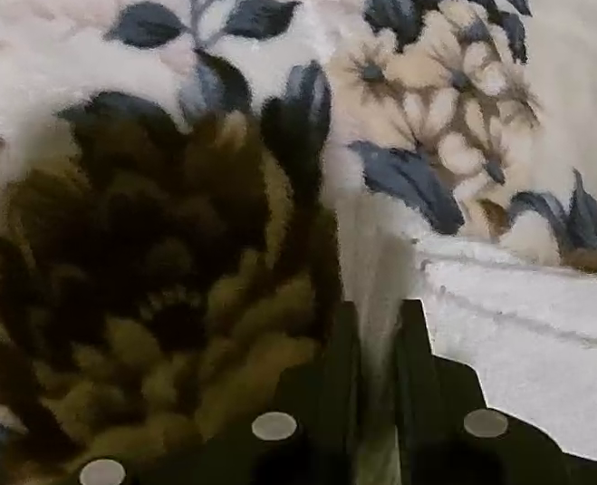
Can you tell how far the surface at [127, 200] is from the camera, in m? Around 0.166 m.
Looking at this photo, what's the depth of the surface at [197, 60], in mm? Around 179 mm.
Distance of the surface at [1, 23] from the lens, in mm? Around 152 mm.
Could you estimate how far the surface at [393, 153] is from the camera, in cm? Around 20.6 cm.
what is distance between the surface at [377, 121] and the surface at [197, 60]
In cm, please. Around 7.1 cm.
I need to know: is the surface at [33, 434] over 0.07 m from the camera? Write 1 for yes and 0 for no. 1
